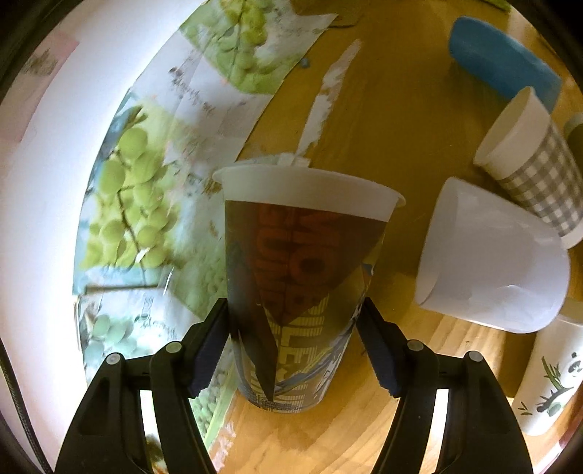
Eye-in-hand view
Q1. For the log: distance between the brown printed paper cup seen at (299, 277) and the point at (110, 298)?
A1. approx. 6.8 inches

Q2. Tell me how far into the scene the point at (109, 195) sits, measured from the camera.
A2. approx. 4.7 inches

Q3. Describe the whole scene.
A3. A brown printed cup with a pale rim lies between two black gripper fingers on a wooden surface. To the left is a covering printed with green grapes and leaves, next to a pale rounded surface. Several other cups and containers, including a white one and a blue one, are on the right.

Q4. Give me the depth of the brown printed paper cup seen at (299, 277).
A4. approx. 2.9 inches

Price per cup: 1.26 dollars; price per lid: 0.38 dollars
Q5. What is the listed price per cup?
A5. The price per cup is 1.26 dollars.

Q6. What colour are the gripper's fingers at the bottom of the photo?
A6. Black

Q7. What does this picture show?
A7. A black gripper is positioned around a brown printed cup on a wooden surface, with other containers nearby.

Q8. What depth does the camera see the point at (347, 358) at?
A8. approx. 5.3 inches

